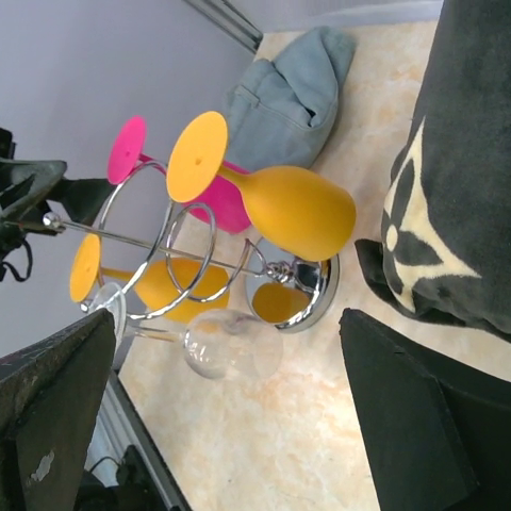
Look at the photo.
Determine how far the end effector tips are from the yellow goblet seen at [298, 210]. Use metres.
0.232 meters
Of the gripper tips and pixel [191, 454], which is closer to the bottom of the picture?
pixel [191, 454]
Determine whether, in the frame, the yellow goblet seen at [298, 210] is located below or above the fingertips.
above
